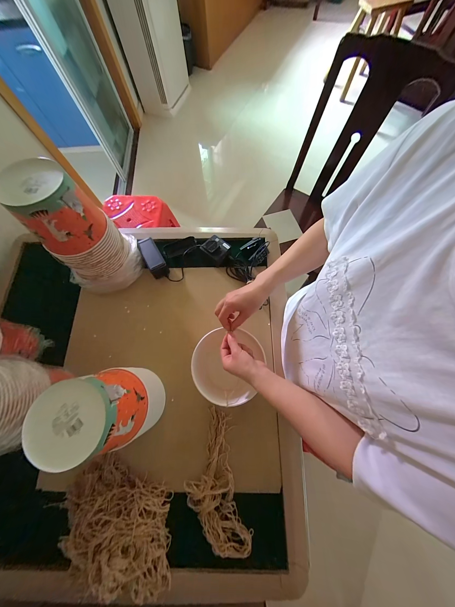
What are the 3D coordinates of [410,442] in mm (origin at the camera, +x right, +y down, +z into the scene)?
(181, 138, 204)

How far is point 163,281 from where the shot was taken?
2.130ft

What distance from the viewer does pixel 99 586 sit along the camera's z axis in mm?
375

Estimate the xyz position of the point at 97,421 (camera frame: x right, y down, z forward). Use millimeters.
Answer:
(-209, 190, 329)

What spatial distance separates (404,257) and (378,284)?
38 mm

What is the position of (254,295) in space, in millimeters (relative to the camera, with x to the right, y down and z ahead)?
(54, -16, 417)

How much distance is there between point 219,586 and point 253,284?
63.7 cm

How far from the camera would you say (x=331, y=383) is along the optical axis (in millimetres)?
294

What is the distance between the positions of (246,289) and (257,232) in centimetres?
36.3

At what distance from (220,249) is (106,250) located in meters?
0.317

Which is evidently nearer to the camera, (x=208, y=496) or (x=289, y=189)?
(x=208, y=496)

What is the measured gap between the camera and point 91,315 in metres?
0.628

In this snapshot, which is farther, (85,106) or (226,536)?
(85,106)

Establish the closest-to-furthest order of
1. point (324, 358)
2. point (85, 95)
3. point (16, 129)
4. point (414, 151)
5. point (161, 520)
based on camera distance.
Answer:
point (414, 151) < point (324, 358) < point (161, 520) < point (16, 129) < point (85, 95)

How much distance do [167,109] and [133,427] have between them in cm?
274.1

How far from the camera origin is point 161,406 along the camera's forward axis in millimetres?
534

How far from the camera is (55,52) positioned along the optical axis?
1253mm

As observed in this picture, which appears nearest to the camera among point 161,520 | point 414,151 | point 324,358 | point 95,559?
point 414,151

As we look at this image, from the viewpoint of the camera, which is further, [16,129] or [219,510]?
[16,129]

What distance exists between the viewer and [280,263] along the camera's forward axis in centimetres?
42.4

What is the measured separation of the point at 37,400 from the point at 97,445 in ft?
0.396

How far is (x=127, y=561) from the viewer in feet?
1.301

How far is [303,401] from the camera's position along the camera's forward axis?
35.5cm
